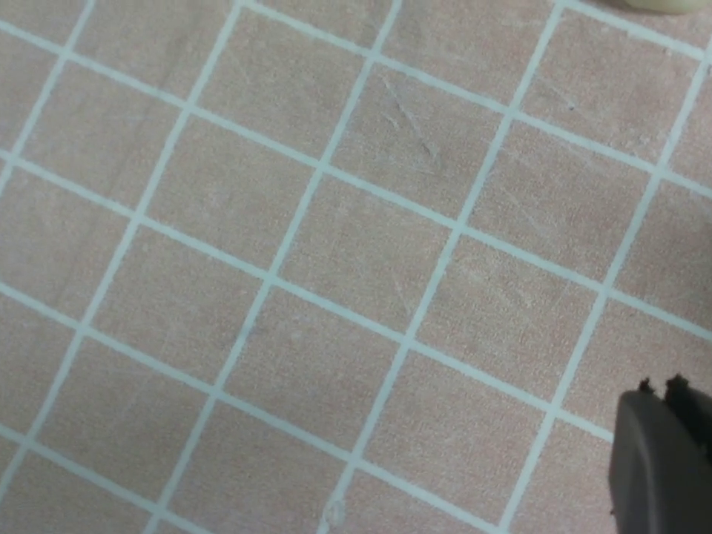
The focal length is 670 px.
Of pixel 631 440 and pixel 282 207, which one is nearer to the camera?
pixel 631 440

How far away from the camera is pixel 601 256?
0.676 feet

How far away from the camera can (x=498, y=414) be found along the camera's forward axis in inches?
8.05

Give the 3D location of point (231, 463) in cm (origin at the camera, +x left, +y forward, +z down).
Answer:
(3.9, 21.6, 6.3)

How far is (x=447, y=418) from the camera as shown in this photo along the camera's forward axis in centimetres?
20.7

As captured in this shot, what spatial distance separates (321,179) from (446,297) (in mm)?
57

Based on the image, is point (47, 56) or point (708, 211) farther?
point (47, 56)

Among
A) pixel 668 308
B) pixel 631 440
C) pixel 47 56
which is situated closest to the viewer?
pixel 631 440

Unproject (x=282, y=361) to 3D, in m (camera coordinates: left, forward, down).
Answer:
(0.023, 0.217, 0.030)

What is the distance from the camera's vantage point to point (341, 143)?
223 mm

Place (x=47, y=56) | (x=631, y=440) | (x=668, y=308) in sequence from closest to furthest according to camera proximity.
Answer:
1. (x=631, y=440)
2. (x=668, y=308)
3. (x=47, y=56)

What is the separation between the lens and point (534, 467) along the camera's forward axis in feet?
0.66

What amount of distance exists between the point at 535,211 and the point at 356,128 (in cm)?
6.4

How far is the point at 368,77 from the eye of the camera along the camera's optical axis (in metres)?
0.23

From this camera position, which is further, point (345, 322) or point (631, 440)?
point (345, 322)

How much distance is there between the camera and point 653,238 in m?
0.20

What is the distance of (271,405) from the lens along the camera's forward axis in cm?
21.6

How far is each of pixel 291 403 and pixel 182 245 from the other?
6.4 cm

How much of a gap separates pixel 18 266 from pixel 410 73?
0.15 metres

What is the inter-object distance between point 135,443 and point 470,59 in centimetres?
16.6

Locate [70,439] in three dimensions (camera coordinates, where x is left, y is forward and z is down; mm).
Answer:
(93, 225, 56)

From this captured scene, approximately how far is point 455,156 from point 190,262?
0.09 metres

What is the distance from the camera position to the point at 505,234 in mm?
211
